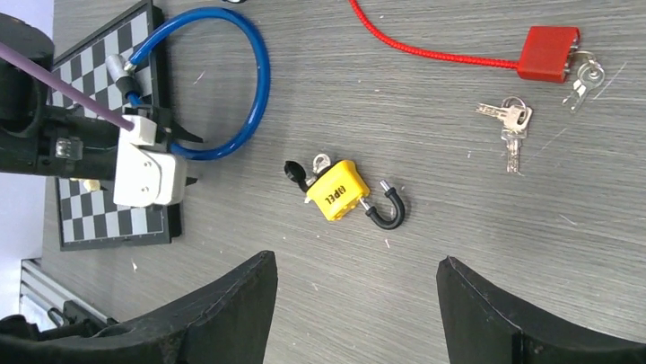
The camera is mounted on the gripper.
Give me the depth of the red lock at column 551, row 44. Answer: approximately 25.6 centimeters
Give your best guess for how wide the red lock at column 551, row 44 is. Answer: approximately 3.1 centimeters
what depth is the key at column 590, row 75 at Answer: approximately 26.0 centimeters
